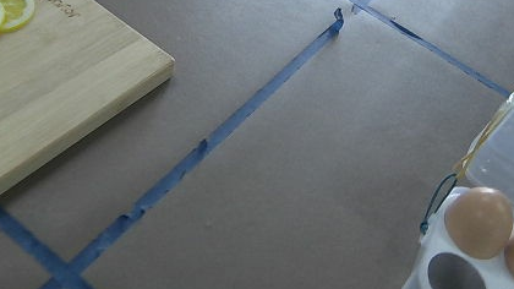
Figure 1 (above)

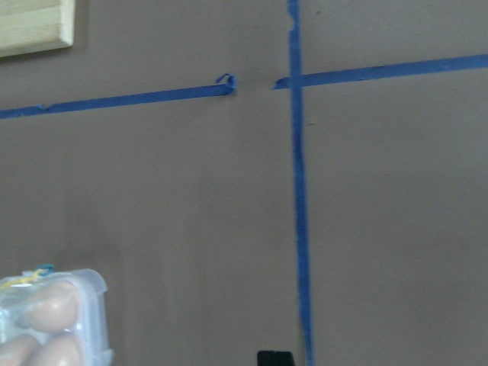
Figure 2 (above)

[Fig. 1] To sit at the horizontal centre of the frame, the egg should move left.
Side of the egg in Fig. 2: left.
